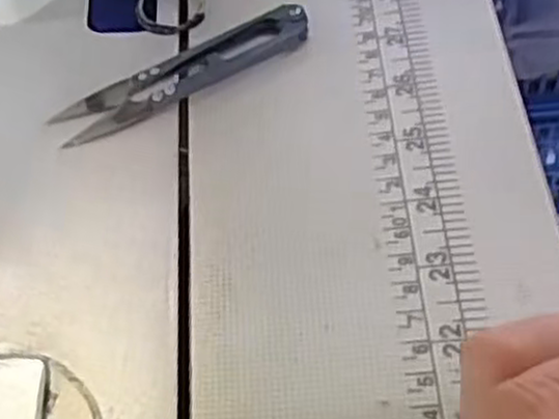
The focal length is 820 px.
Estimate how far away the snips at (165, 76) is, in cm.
30.5
